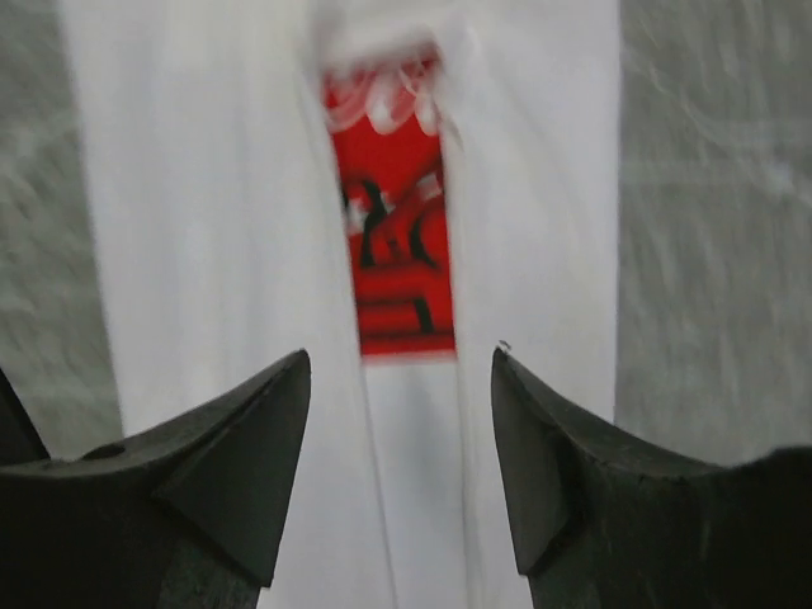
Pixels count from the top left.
The white cloth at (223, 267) is located 140 mm from the end effector's fingertips.
